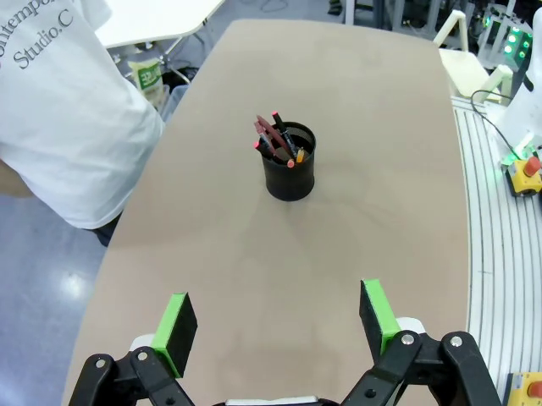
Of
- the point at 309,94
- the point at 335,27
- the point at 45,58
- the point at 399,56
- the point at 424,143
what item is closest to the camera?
the point at 45,58

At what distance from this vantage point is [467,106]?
0.746 meters

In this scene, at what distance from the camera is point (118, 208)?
0.668 m

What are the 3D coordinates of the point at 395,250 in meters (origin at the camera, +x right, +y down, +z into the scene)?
(0.190, 0.063, 0.444)

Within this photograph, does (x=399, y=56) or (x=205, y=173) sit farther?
(x=399, y=56)

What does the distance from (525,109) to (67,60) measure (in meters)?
1.011

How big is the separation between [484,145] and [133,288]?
2.896 ft

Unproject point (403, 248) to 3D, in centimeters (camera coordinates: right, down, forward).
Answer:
(20.3, 6.0, 44.5)

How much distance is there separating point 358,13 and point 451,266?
2.733 meters

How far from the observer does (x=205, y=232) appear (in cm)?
48.9

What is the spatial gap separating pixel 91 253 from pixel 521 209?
1931 mm

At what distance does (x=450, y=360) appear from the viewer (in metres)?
0.079

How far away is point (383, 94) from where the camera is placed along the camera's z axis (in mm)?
600

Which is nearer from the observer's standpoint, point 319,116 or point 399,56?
point 319,116

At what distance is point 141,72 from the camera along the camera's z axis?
1570 millimetres

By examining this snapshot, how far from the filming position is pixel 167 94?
5.906 ft

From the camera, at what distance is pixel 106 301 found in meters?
0.446

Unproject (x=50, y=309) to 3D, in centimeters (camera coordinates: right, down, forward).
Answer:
(-130.0, 59.0, 140.5)

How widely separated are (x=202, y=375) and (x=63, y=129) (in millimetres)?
487

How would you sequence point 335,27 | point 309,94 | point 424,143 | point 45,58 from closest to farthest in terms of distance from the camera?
point 45,58, point 424,143, point 309,94, point 335,27

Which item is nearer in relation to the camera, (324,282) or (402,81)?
(324,282)

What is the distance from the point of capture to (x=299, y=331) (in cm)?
40.5

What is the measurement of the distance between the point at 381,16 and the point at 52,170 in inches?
99.50
